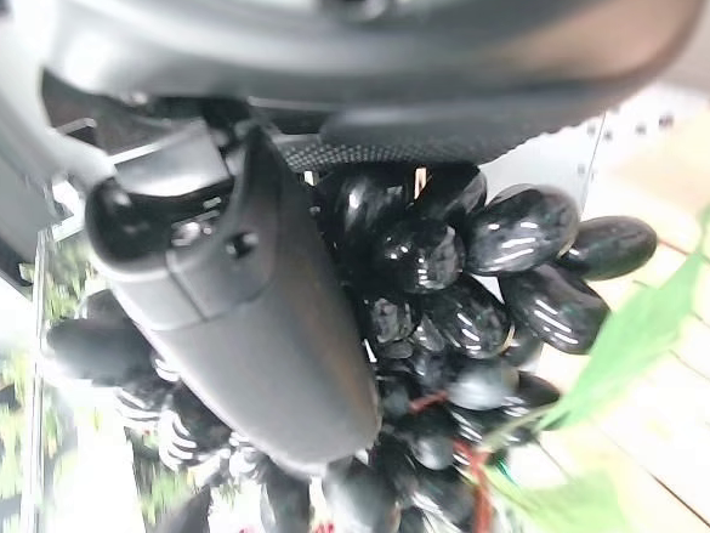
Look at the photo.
Prompt: distance camera the spot at pixel (362, 390)
(Unit: inches)
Response: 3.3 inches

Prompt: I want to know how far the spot at pixel (225, 319) is from the camera. (Unit: inches)
Response: 2.4 inches

Prompt: How far back from the lens is the spot at pixel (460, 151) in inches?
Response: 3.1 inches

Prompt: i need the depth for the spot at pixel (589, 329)
(Unit: inches)
Response: 3.9 inches

Prompt: Please tell me the depth of the spot at pixel (594, 408) as seen from the camera. (Unit: inches)
Response: 5.4 inches

Prompt: Tell me the distance from the viewpoint to the spot at pixel (596, 366). (Unit: inches)
Response: 4.9 inches

